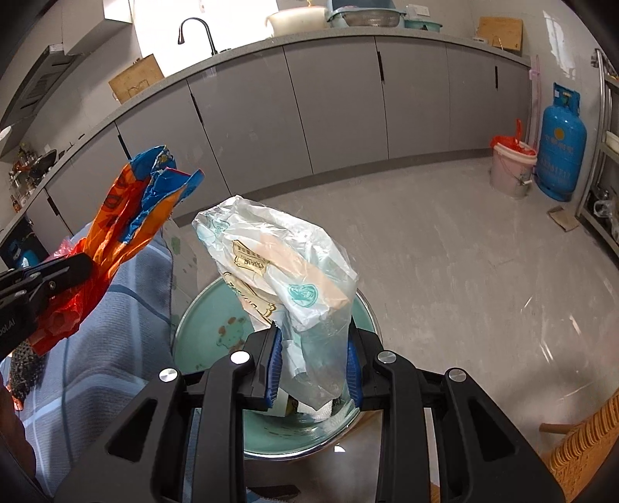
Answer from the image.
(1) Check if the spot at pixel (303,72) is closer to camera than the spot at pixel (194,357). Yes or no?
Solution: No.
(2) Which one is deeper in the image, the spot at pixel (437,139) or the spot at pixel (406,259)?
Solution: The spot at pixel (437,139), it's more distant.
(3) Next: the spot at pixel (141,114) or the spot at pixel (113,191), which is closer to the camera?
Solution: Looks like the spot at pixel (113,191).
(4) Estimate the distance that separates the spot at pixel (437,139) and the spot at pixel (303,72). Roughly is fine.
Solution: Estimated: 784 millimetres.
